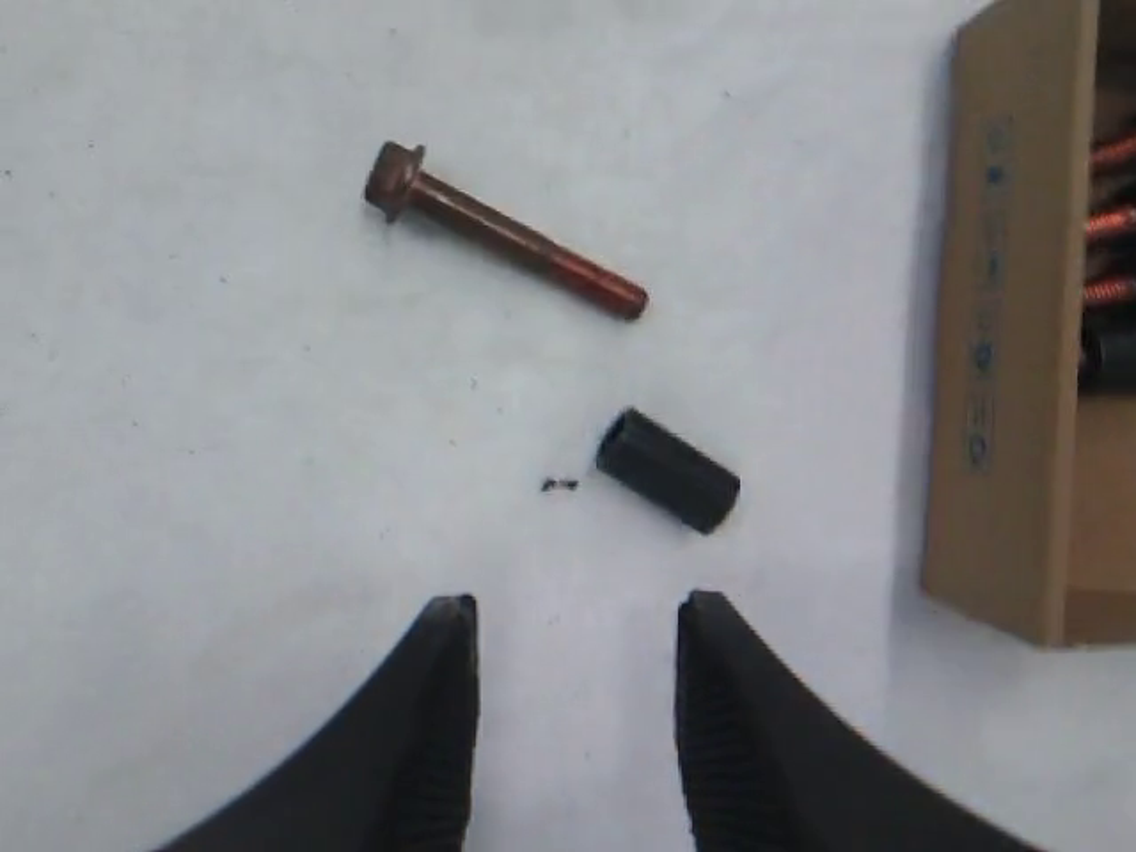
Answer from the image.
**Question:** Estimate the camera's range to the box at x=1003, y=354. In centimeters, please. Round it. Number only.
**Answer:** 21

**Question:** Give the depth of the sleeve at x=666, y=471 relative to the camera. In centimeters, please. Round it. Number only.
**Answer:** 22

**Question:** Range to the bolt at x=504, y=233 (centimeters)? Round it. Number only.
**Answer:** 21

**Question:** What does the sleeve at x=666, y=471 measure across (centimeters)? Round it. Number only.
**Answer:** 2

